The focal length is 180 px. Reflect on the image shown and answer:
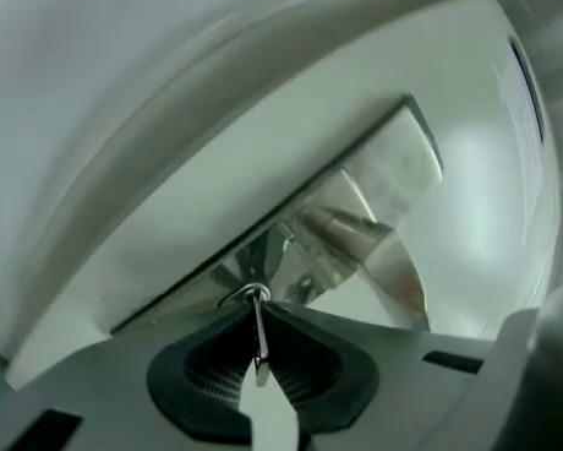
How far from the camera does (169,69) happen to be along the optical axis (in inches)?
5.11

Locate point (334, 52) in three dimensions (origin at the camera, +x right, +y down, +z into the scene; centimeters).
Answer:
(4.4, -12.6, 10.4)

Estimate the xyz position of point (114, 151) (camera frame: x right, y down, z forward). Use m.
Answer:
(-0.160, -0.072, 0.127)

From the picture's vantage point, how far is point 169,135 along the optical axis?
5.25 inches

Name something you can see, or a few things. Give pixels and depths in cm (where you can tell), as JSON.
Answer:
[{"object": "plate", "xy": [380, 201], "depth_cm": 12.2}, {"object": "thin metal key", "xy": [257, 330]}]

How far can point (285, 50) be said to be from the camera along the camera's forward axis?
5.50 inches

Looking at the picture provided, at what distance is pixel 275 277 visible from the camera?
0.12m

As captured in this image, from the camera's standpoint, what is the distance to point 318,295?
12.7 cm

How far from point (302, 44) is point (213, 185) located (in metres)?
0.18

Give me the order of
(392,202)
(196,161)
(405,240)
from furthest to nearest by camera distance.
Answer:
(405,240) → (392,202) → (196,161)

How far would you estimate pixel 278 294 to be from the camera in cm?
11.9

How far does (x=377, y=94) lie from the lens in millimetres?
116

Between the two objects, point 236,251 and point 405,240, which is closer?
point 236,251

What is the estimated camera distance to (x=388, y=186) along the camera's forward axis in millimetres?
121

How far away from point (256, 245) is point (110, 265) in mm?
110

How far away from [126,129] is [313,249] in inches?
7.90

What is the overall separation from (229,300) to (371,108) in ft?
0.56

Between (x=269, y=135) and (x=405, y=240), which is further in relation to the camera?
(x=405, y=240)
